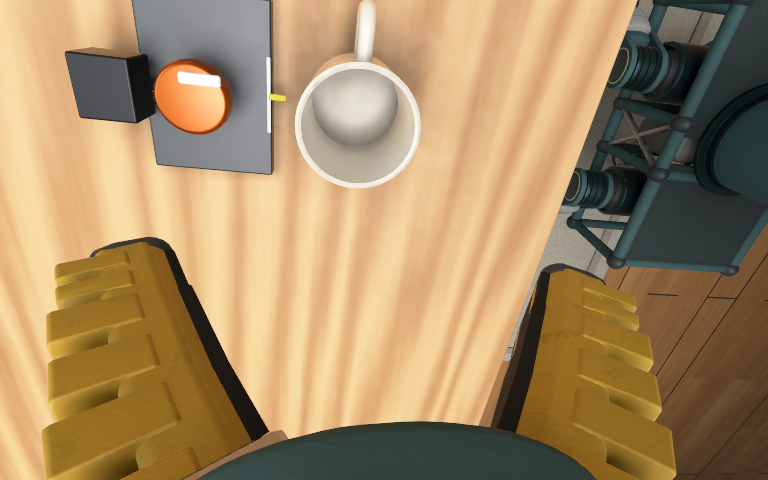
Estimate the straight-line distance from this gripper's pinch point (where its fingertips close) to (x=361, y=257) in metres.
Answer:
0.317

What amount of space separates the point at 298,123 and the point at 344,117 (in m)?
0.092

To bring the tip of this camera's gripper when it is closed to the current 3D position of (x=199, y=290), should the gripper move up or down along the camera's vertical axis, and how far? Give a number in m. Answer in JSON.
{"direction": "down", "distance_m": 0.037}

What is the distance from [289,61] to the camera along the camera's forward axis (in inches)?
13.08

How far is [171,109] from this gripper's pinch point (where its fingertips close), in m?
0.254

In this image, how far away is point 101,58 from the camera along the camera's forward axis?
273 mm

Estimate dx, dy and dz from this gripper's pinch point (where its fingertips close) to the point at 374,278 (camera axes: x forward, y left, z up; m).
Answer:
(0.332, 0.005, -0.025)

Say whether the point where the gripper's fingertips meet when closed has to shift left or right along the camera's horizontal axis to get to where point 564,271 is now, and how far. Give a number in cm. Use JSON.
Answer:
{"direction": "right", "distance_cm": 5.7}

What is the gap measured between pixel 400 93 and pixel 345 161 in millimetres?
69

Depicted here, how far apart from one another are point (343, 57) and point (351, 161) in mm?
79

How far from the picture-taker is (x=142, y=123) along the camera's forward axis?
1.136 ft

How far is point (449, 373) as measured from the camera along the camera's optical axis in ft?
1.758

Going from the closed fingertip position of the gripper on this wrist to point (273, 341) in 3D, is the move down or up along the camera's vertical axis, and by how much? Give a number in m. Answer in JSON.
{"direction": "down", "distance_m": 0.104}

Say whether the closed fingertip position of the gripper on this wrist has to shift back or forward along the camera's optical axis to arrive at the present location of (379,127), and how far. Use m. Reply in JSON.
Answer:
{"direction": "forward", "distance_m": 0.243}

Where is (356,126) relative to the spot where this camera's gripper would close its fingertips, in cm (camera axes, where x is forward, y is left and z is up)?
(24.1, 1.9, 11.9)

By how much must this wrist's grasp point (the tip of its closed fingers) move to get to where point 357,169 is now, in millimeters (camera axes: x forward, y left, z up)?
(202, 15, 74)

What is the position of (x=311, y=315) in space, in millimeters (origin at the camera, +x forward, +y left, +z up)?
(467, 84, -88)

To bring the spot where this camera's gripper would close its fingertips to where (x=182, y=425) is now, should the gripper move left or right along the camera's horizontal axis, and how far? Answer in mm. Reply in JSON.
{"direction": "left", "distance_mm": 24}

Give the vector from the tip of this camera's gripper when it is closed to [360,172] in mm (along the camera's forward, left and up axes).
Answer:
(196, 13, 71)

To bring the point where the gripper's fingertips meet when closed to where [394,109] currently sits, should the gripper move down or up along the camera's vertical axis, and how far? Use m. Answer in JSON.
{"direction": "up", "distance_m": 0.133}
